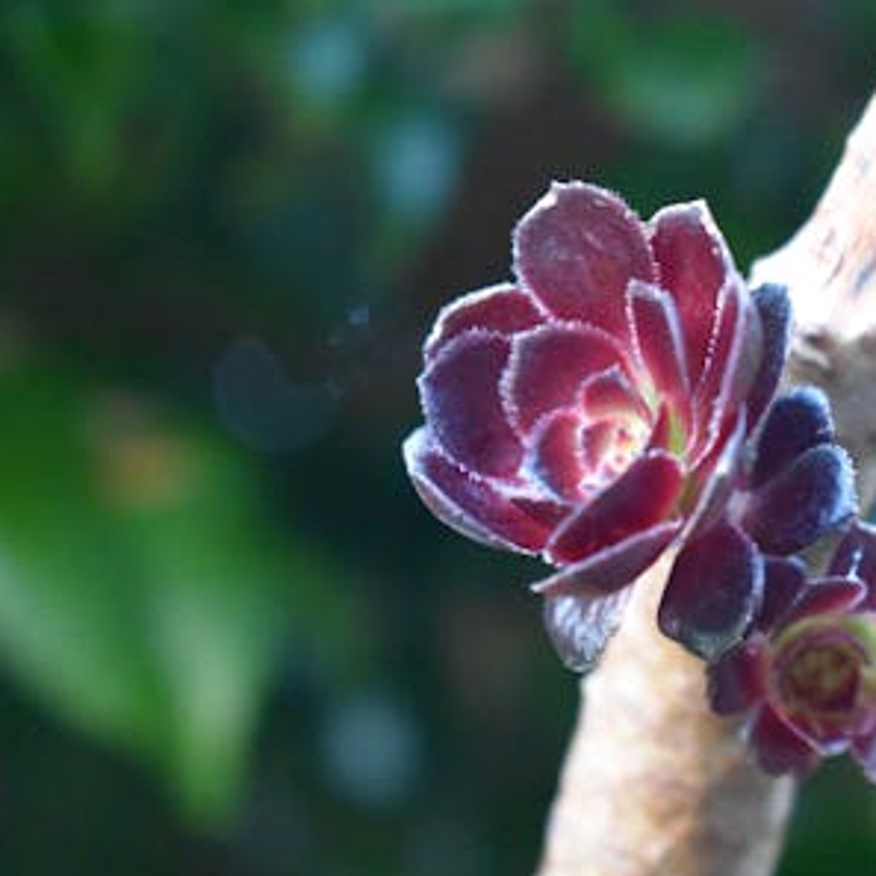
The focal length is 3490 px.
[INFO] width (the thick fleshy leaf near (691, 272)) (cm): 0.9
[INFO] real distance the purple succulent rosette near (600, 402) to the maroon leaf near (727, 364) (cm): 3.1
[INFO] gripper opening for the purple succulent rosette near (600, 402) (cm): 5.5
